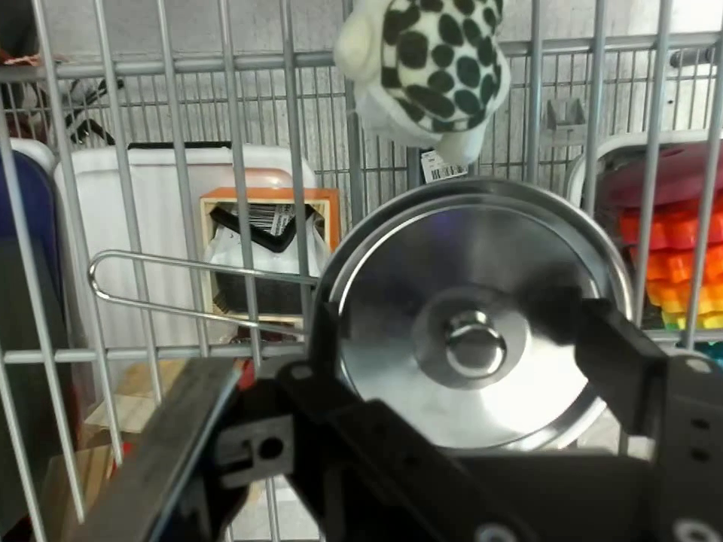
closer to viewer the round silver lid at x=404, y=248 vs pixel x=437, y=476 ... pixel x=437, y=476
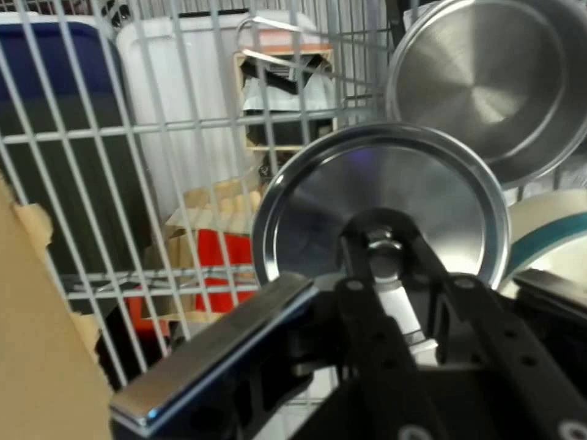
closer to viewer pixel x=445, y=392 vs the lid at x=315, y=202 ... pixel x=445, y=392
